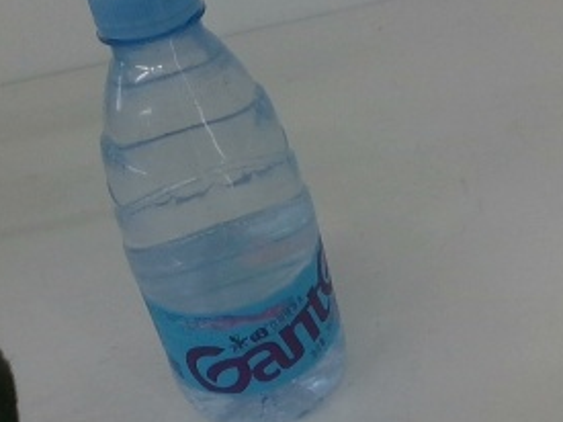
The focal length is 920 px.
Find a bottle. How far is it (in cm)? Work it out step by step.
Position in the image: (201, 173)
Edges: (117, 221), (296, 162)
Apparent span = sqrt((296 - 117)^2 + (221 - 162)^2) = 188 px
True span: about 6.0 cm
Depth = focal length * true span / apparent span = 920 * 6.0 / 188 = 29.4 cm
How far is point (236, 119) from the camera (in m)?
0.28
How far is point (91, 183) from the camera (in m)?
0.51
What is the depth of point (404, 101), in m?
0.51
